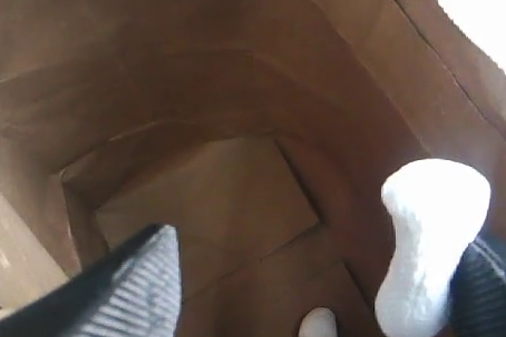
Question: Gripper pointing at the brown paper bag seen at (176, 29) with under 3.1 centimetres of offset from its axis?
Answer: No.

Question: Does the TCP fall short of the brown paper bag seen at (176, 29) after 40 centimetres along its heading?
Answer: No.

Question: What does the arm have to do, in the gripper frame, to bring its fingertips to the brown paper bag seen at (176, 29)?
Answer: Left 6.4 centimetres, up 2.9 centimetres, forward 17.4 centimetres.

